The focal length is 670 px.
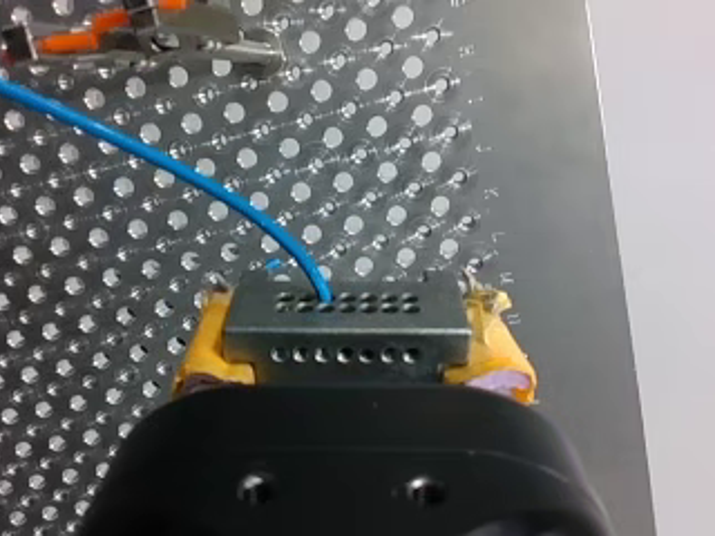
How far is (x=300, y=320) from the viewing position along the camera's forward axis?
118 mm

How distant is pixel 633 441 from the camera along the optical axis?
0.355 metres

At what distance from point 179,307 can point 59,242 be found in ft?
0.214

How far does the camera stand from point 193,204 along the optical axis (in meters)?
0.325

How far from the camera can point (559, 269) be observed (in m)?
0.334

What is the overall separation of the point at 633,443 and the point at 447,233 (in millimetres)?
151

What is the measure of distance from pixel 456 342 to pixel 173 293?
244mm

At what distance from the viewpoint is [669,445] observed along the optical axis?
14.31 inches

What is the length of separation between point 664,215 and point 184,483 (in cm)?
31.6

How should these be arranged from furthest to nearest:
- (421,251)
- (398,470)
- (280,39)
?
(421,251) → (280,39) → (398,470)

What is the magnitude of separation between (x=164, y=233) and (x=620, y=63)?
23.0cm

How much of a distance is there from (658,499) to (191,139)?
312 millimetres

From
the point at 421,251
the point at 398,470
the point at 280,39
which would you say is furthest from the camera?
the point at 421,251

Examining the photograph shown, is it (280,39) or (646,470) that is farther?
(646,470)

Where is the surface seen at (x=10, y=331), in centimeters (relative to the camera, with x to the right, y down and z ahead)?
(-17.6, 3.2, 33.9)

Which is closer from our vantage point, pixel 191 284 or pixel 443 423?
pixel 443 423

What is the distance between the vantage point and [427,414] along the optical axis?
8.6 cm

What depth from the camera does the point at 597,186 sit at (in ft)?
1.055

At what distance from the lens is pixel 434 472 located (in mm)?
77

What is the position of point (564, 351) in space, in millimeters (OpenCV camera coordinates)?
(106, 43, 345)

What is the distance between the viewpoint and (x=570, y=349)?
0.344m

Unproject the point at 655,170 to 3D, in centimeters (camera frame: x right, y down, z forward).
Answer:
(14.4, -4.7, 33.0)
